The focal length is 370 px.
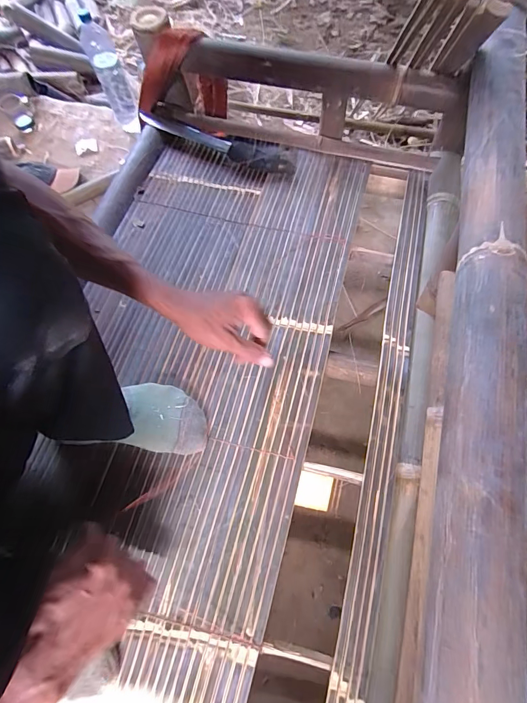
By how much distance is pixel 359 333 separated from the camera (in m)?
1.00

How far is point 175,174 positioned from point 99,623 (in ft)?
2.56

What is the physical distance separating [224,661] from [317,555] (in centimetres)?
40.5

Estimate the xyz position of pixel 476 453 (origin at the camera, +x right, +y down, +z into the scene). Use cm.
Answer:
(17.9, 8.6, 28.5)

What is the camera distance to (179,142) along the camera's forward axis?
849mm

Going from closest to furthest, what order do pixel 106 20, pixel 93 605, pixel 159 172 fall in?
pixel 93 605, pixel 159 172, pixel 106 20

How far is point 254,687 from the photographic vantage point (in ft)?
2.25

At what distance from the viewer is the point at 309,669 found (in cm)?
69.0

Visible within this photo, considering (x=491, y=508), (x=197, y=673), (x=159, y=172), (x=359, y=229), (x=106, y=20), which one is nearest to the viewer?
(x=491, y=508)

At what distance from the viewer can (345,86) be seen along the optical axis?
0.73 meters

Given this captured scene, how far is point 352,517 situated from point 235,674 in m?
0.46

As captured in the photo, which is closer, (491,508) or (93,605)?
(491,508)

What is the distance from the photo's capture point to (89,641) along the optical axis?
36.3 cm

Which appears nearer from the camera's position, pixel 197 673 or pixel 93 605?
pixel 93 605

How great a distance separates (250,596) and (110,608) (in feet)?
0.55

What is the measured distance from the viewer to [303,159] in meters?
0.82

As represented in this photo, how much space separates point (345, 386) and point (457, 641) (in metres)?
0.73

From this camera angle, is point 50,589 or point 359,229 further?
point 359,229

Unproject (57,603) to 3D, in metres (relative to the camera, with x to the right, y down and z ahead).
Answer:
(-0.195, 0.247, 0.369)

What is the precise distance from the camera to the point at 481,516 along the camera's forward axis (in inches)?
10.28

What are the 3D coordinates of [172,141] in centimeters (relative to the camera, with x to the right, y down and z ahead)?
(-18.2, -44.2, 84.9)

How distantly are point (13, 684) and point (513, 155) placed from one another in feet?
2.41

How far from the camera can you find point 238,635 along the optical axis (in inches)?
17.37
